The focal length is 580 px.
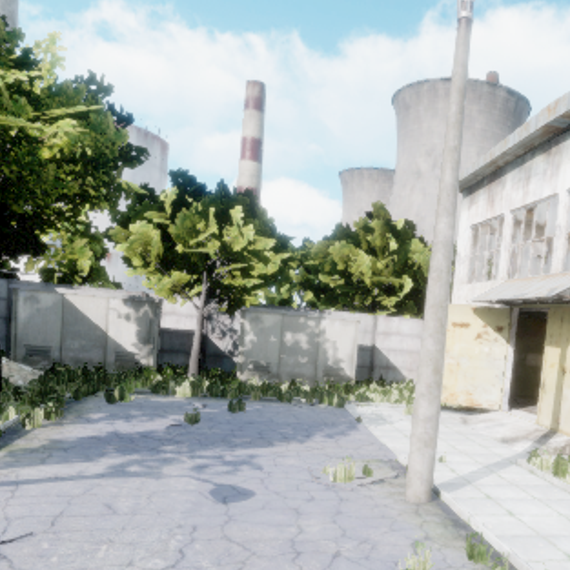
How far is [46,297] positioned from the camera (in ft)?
87.5

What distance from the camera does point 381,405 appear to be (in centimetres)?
2234

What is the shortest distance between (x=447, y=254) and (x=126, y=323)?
19241 millimetres

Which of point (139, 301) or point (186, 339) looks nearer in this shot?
point (139, 301)

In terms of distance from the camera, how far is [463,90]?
10460 mm

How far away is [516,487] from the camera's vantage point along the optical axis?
36.9 feet

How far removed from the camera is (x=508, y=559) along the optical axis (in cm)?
727

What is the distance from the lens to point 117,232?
24377 millimetres

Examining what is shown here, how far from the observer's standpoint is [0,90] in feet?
42.0

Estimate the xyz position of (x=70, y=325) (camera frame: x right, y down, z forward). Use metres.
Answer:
(-8.70, 1.96, 26.67)

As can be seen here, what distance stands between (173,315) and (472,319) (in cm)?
1556

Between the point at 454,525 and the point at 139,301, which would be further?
the point at 139,301

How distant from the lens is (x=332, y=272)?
30.4 metres

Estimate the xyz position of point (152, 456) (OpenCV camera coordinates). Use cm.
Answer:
(-272, 368, 1260)

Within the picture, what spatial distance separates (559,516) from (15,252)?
1207 cm

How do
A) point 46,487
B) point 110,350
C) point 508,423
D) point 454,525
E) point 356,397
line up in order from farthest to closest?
point 110,350, point 356,397, point 508,423, point 46,487, point 454,525

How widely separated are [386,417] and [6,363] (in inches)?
538

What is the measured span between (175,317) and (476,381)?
52.1 ft

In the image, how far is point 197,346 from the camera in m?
26.2

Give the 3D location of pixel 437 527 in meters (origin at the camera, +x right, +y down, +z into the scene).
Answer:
(2.44, 3.91, 8.65)

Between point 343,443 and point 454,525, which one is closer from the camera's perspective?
point 454,525

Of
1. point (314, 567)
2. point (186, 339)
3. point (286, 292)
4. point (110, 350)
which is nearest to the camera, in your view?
point (314, 567)

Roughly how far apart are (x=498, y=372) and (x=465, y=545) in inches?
541
